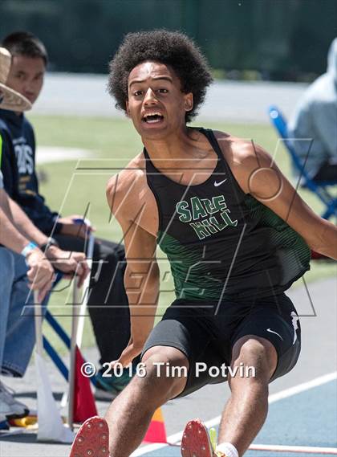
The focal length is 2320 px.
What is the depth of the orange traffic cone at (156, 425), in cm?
1139.1
